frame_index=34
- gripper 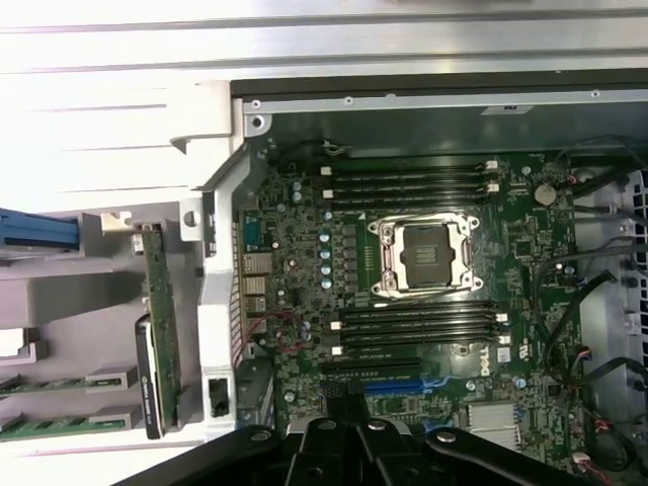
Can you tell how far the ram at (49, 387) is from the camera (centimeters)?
The photo places the ram at (49, 387) at a depth of 34.7 centimetres.
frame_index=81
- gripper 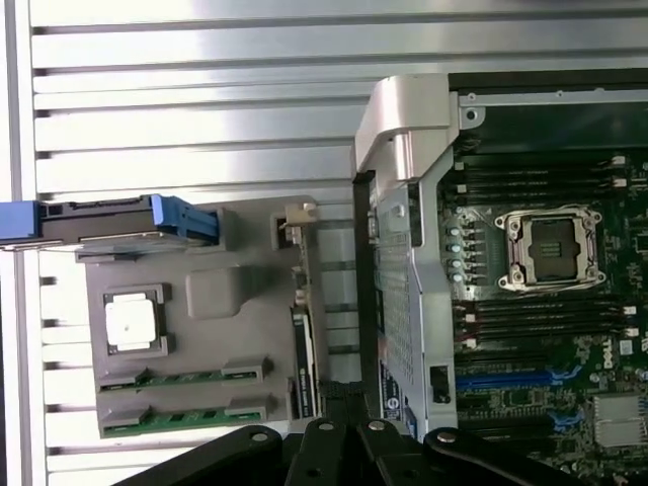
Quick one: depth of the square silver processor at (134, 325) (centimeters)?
The square silver processor at (134, 325) is at a depth of 35.3 centimetres.
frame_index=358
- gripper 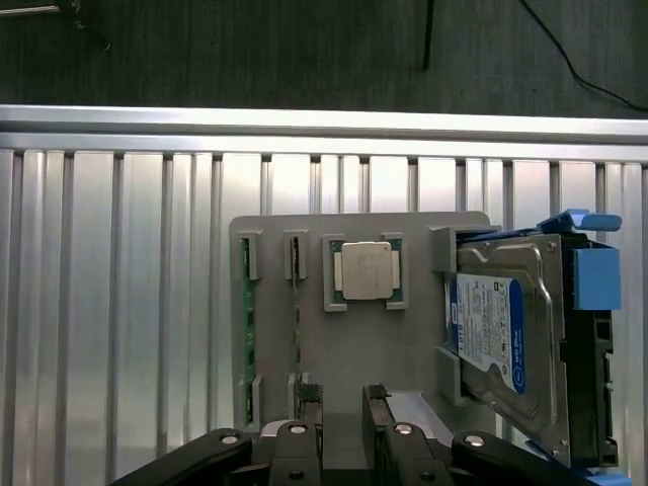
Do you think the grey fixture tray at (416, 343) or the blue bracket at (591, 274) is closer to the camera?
Between the blue bracket at (591, 274) and the grey fixture tray at (416, 343), the nearer to the camera turns out to be the blue bracket.
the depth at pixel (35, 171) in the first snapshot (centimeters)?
Pixel (35, 171) in the first snapshot appears at a camera distance of 37.4 centimetres.
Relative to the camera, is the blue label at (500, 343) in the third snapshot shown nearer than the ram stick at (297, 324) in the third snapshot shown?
Yep.
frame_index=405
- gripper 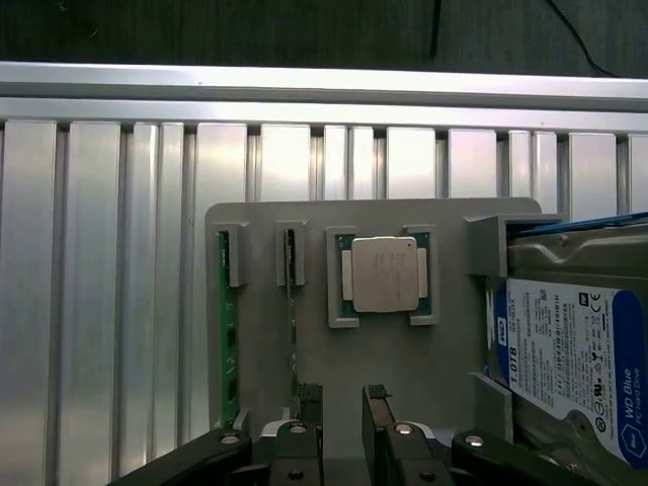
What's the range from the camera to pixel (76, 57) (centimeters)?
Pixel (76, 57) appears at a camera distance of 107.1 centimetres.
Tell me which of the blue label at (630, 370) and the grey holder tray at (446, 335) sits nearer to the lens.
Out of the blue label at (630, 370) and the grey holder tray at (446, 335), closest to the camera is the blue label.
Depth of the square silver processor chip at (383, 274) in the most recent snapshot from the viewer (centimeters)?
The square silver processor chip at (383, 274) in the most recent snapshot sits 22.9 centimetres from the camera.
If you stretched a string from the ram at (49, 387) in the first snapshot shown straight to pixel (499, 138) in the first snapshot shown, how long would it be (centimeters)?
The ram at (49, 387) in the first snapshot shown and pixel (499, 138) in the first snapshot shown are 43.7 centimetres apart.
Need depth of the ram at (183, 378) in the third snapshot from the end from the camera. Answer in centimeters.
The distance between the lens and the ram at (183, 378) in the third snapshot from the end is 35.8 centimetres.
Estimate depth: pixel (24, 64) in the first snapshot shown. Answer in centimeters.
The camera's distance to pixel (24, 64) in the first snapshot shown comes out to 37.7 centimetres.
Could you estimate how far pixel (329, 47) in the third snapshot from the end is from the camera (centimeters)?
The z-distance from the camera to pixel (329, 47) in the third snapshot from the end is 38.5 centimetres.
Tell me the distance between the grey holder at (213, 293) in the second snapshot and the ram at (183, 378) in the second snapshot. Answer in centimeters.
Between the grey holder at (213, 293) in the second snapshot and the ram at (183, 378) in the second snapshot, the distance is 16.6 centimetres.
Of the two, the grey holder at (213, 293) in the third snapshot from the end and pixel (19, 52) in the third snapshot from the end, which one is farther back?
Between the grey holder at (213, 293) in the third snapshot from the end and pixel (19, 52) in the third snapshot from the end, the object deeper in the scene is pixel (19, 52) in the third snapshot from the end.
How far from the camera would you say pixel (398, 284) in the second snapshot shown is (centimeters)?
Relative to the camera, pixel (398, 284) in the second snapshot shown sits at a depth of 26.5 centimetres.
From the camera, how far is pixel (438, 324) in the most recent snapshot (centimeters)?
The distance between the lens and pixel (438, 324) in the most recent snapshot is 24.2 centimetres.
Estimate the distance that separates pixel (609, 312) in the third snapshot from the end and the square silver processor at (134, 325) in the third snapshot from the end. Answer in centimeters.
The distance from pixel (609, 312) in the third snapshot from the end to the square silver processor at (134, 325) in the third snapshot from the end is 43.3 centimetres.
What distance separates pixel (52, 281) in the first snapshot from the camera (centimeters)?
Measured from the camera, pixel (52, 281) in the first snapshot is 25.1 centimetres away.
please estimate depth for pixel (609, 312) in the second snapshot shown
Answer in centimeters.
Relative to the camera, pixel (609, 312) in the second snapshot shown sits at a depth of 36.5 centimetres.
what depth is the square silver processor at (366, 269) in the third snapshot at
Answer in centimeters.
The scene depth at the square silver processor at (366, 269) in the third snapshot is 30.2 centimetres.
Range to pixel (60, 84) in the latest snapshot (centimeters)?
The distance between the lens and pixel (60, 84) in the latest snapshot is 24.6 centimetres.
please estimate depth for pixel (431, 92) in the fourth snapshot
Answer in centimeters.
The range from the camera to pixel (431, 92) in the fourth snapshot is 25.5 centimetres.
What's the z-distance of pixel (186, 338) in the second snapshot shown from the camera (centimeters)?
Pixel (186, 338) in the second snapshot shown lies at roughly 36.7 centimetres from the camera.
